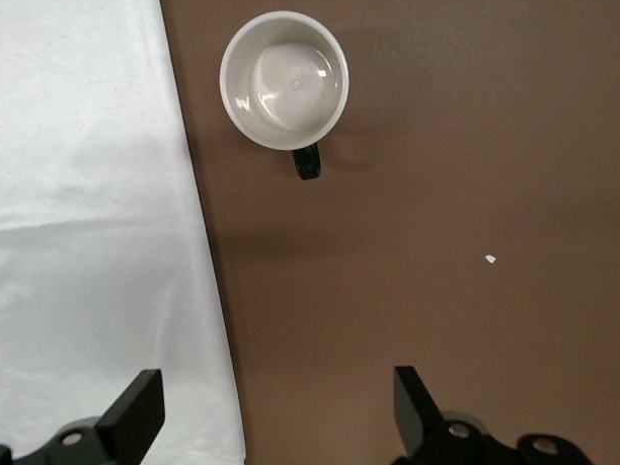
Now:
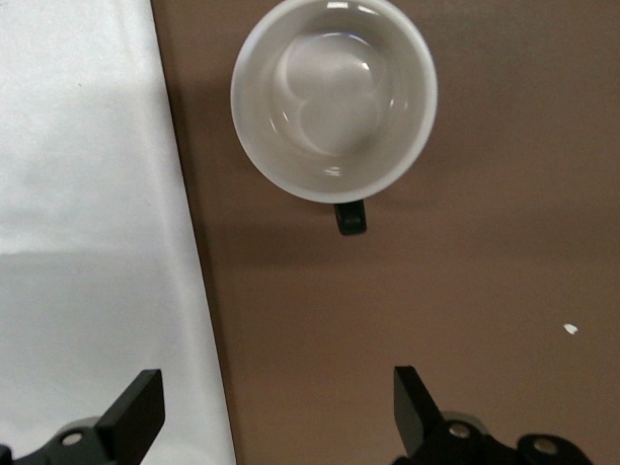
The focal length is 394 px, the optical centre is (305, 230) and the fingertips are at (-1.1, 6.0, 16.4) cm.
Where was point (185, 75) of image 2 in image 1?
[190, 79]
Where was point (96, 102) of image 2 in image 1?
[127, 101]
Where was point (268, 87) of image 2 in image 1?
[249, 84]
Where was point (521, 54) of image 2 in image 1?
[422, 51]
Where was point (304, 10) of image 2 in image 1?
[263, 27]
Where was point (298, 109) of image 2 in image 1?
[271, 99]
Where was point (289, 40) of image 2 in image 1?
[260, 50]
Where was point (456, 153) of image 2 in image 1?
[385, 124]
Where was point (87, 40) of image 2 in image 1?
[121, 57]
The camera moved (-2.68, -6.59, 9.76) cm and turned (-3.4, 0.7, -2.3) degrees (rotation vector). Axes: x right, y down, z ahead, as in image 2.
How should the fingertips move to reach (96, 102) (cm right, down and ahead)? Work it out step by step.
Match in image 1: (127, 101)
Lens distortion: small
Corrected for the turn = (127, 101) rotated by (3.4, -0.7, 2.3) degrees = (123, 66)
Parallax in y = 66 - 102 = -36 px
Pixels from centre = 66 - 230 = -164 px
Depth = (focal length · move down - pixels from centre · move ahead) / parallax = (394 · (-6.59) - (-164) · 9.76) / (-36) = (-2596.46 - (-1600.64)) / (-36) = -995.82 / (-36) = 27.7 cm
Right of the camera ≈ -14.8 cm
Down from the camera ≈ -9.1 cm
Offset = (right, down, depth) - fingertips = (-14.8, -9.1, 27.7) - (-1.1, 6.0, 16.4) = (-13.7, -15.1, 11.3) cm
Would the fingertips close on that exact spot? no
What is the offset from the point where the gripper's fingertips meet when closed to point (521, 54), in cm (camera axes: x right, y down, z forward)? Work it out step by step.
Match in image 1: (422, 51)
Lens distortion: small
Corrected for the turn = (422, 51) rotated by (3.4, -0.7, 2.3) degrees = (428, 28)
Parallax in x = 428 - 521 = -93 px
Pixels from centre = 428 - 305 = 123 px
Depth = (focal length · move right - pixels from centre · move ahead) / parallax = (394 · (-2.68) - 123 · 9.76) / (-93) = (-1055.92 - 1200.48) / (-93) = -2256.4 / (-93) = 24.3 cm
Right of the camera ≈ 13.5 cm
Down from the camera ≈ -11.0 cm
Offset = (right, down, depth) - fingertips = (13.5, -11.0, 24.3) - (-1.1, 6.0, 16.4) = (14.6, -17.0, 7.9) cm
Would the fingertips close on that exact spot? no
